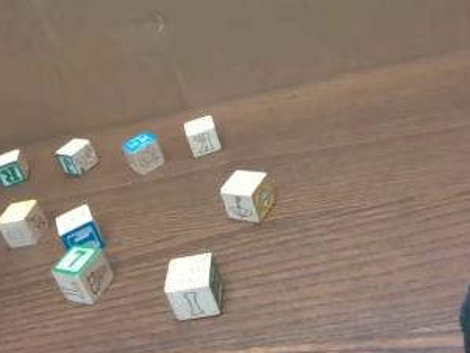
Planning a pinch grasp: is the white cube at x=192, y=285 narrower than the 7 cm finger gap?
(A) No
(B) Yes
B
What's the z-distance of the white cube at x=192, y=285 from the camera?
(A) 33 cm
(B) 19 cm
A
